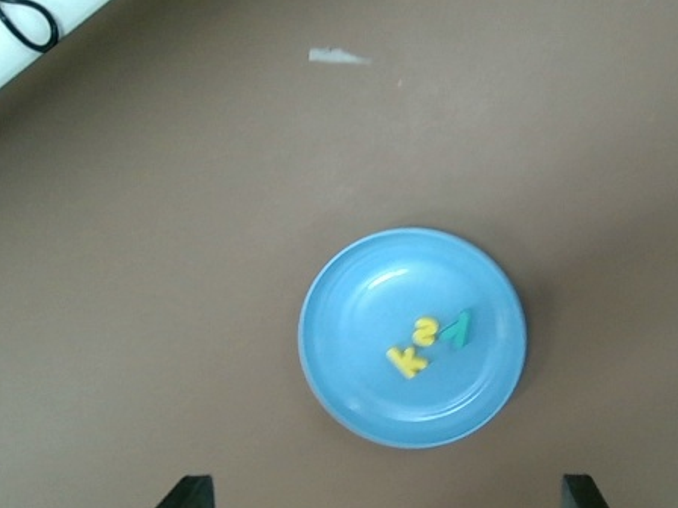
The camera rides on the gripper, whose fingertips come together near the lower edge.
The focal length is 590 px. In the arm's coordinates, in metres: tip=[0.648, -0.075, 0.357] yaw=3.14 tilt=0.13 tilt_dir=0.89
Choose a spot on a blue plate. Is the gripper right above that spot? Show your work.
Blue plate: pixel (376, 283)
Going straight down, the gripper lands at: (448, 261)
Offset right in the picture ≈ -0.065 m
Offset up in the picture ≈ -0.020 m
Picture right, in the arm's axes = (cos(yaw), sin(yaw)) = (cos(3.14), sin(3.14)) = (-1.000, 0.002)
Picture up, in the arm's axes = (-sin(yaw), cos(yaw)) = (-0.002, -1.000)
Move = offset right * picture right + offset up * picture up = -0.065 * (-1.000, 0.002) + (-0.020) * (-0.002, -1.000) = (0.065, 0.020) m
Goal = tip + move = (0.648, -0.075) + (0.065, 0.020) = (0.713, -0.055) m
Length of the move = sqrt(0.065^2 + 0.020^2) = 0.068 m
Lined up (within 0.02 m)? 0.068 >= 0.02, so no
